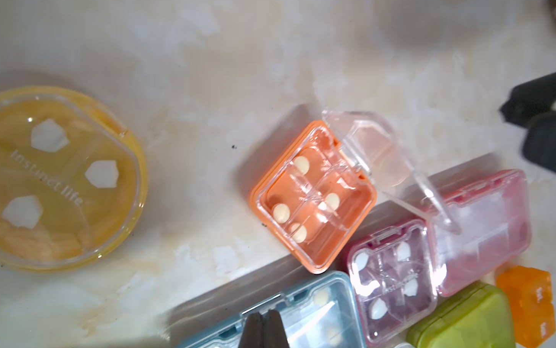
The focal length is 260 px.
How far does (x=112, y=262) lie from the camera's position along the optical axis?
0.417 ft

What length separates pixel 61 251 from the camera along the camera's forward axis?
0.358 feet

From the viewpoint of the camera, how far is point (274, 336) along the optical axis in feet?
0.25

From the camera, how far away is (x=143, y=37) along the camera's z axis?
0.14m

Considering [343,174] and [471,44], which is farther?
[471,44]

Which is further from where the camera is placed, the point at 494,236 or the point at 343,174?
the point at 494,236

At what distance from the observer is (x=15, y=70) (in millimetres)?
112

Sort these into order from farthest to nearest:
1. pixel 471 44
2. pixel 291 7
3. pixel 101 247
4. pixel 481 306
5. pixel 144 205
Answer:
1. pixel 471 44
2. pixel 481 306
3. pixel 291 7
4. pixel 144 205
5. pixel 101 247

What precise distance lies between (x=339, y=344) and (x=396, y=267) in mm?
63

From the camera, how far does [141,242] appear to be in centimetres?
13.3

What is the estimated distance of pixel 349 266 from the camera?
168 millimetres

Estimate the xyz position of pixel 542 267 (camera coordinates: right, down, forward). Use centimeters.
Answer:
(27.1, 9.1, 28.3)

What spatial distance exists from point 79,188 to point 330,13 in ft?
0.59

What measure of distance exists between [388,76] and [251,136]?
0.379 feet

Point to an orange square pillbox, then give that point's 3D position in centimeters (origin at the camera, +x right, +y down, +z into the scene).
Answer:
[312,198], at (2.2, 1.5, 16.9)

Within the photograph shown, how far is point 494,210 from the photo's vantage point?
220 mm

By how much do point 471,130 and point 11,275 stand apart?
1.085 ft

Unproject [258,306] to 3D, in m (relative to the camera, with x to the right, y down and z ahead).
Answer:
(-0.011, 0.071, 0.142)
